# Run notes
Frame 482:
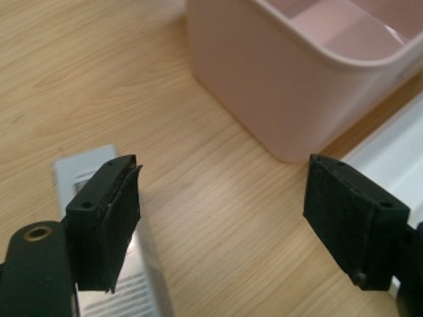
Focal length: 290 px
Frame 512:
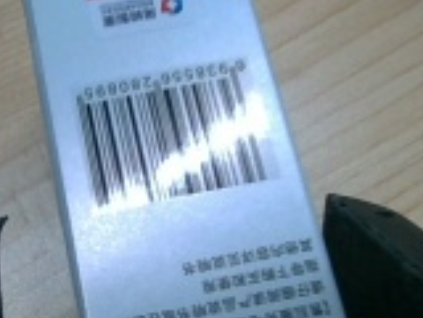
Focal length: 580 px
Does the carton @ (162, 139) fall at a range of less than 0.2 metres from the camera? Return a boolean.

true

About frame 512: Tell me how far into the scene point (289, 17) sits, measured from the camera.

0.197 metres

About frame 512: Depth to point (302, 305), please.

0.079 metres

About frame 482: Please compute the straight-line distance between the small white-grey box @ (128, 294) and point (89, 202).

0.078 metres

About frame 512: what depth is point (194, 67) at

0.091 metres

